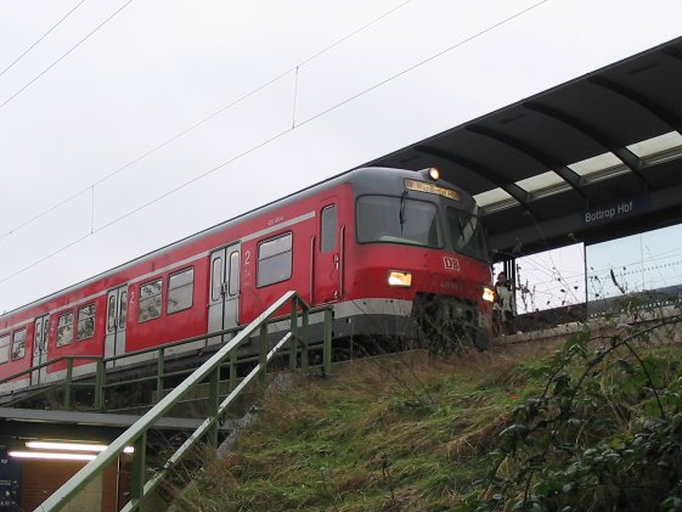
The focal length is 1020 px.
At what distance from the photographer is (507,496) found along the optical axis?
5.42 m

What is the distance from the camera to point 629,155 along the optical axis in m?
15.5

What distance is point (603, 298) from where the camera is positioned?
10.0m

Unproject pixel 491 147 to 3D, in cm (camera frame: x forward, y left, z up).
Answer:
(1615, -236, 170)

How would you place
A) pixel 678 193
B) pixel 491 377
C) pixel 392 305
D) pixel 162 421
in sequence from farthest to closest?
pixel 678 193 → pixel 392 305 → pixel 162 421 → pixel 491 377

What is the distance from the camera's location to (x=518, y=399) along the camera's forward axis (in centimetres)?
705

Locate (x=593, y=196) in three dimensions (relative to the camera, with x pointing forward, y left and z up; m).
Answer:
(16.59, -4.07, 0.96)

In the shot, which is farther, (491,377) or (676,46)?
(676,46)

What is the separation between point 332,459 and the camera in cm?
759

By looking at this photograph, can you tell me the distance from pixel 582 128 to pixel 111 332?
32.4ft

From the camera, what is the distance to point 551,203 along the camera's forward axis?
1728 cm

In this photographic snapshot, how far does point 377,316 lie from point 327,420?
15.0ft

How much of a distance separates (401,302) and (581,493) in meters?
8.19

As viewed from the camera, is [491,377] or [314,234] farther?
[314,234]

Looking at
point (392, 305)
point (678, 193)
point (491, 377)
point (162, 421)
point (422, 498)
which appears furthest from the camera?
point (678, 193)

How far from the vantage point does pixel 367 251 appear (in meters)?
13.3

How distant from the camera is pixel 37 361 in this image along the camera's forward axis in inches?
920

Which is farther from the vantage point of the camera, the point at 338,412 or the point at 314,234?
the point at 314,234

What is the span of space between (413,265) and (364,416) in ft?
18.5

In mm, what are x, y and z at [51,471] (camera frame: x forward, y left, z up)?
(19561, 5608, -4171)

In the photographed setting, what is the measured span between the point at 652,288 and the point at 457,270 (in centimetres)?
575

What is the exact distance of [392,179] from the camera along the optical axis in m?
13.9

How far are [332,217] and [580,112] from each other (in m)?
4.02
